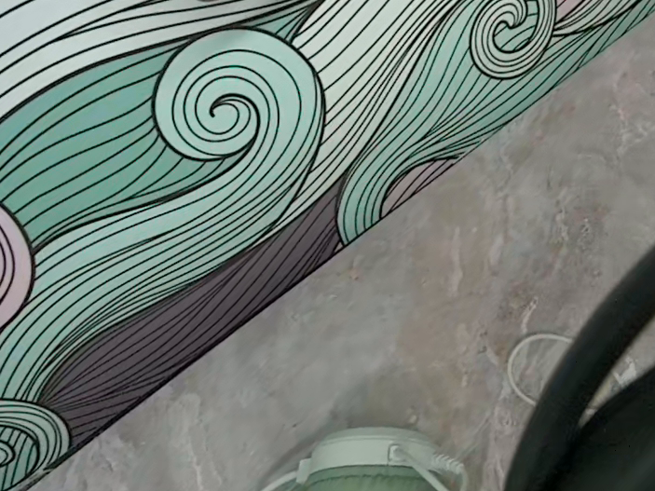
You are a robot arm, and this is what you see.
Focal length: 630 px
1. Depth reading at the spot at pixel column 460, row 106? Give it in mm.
687 mm
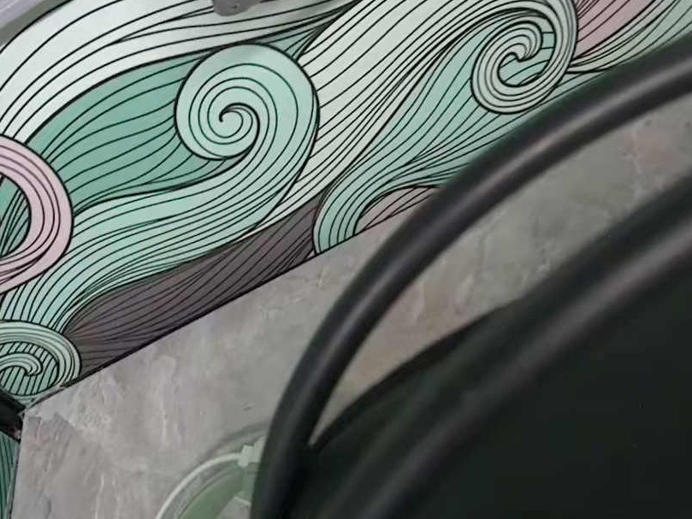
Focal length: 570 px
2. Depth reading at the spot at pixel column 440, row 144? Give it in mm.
660 mm
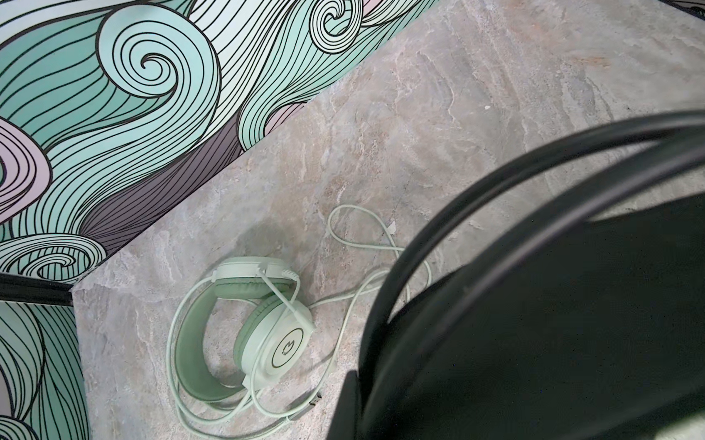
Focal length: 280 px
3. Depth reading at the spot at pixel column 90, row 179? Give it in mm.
485 mm
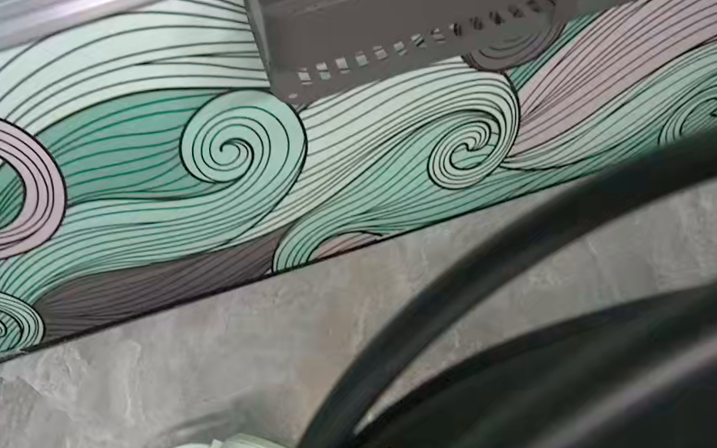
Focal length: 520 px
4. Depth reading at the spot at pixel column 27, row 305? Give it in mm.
611 mm
